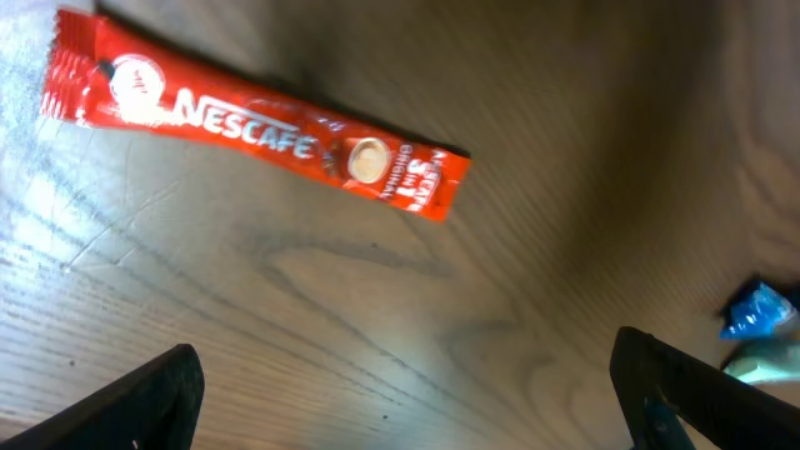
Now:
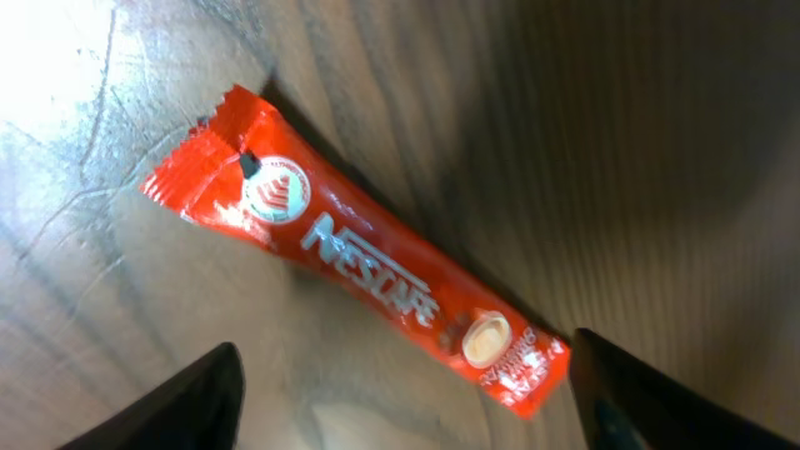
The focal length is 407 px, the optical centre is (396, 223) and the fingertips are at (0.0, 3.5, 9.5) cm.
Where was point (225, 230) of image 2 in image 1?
[114, 125]
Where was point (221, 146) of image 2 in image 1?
[79, 60]
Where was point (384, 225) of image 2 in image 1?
[235, 86]
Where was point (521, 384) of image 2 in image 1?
[418, 190]
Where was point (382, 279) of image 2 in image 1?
[248, 128]
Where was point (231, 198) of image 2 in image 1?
[106, 99]
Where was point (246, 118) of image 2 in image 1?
[86, 32]
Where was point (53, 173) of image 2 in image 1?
out of view
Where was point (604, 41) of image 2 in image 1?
out of view
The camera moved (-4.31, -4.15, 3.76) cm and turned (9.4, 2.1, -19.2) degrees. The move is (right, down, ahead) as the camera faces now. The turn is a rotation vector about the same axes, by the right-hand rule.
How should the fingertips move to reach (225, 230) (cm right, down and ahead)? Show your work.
Match in image 1: (114, 125)
Lens distortion: small
With the camera's turn undone = (114, 125) rotated by (-9.4, -2.1, 19.2) degrees = (141, 104)
Parallax in y = 104 - 230 = -126 px
Pixels from centre = 104 - 223 = -119 px
Depth = (focal length * move down - pixels from centre * move ahead) / parallax = (407 * (-4.15) - (-119) * 3.76) / (-126) = (-1689.05 - (-447.44)) / (-126) = -1241.61 / (-126) = 9.9 cm
Right of the camera = (x - centre x) * depth / focal length = (225 - 396) * 9.9 / 407 = -4.2 cm
Down from the camera = (y - centre y) * depth / focal length = (230 - 223) * 9.9 / 407 = 0.2 cm
From the fingertips = (right, down, depth) - fingertips = (-4.2, 0.2, 9.9) - (0.0, 3.5, 9.5) = (-4.2, -3.3, 0.4) cm
Between the fingers? no
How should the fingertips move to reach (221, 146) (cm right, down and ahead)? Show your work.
Match in image 1: (79, 60)
Lens distortion: small
With the camera's turn undone = (79, 60) rotated by (-9.4, -2.1, 19.2) degrees = (136, 38)
Parallax in y = 38 - 146 = -108 px
Pixels from centre = 38 - 223 = -185 px
Depth = (focal length * move down - pixels from centre * move ahead) / parallax = (407 * (-4.15) - (-185) * 3.76) / (-108) = (-1689.05 - (-695.6)) / (-108) = -993.45 / (-108) = 9.2 cm
Right of the camera = (x - centre x) * depth / focal length = (221 - 396) * 9.2 / 407 = -4.0 cm
Down from the camera = (y - centre y) * depth / focal length = (146 - 223) * 9.2 / 407 = -1.7 cm
From the fingertips = (right, down, depth) - fingertips = (-4.0, -1.7, 9.2) - (0.0, 3.5, 9.5) = (-4.0, -5.2, -0.3) cm
Between the fingers? no
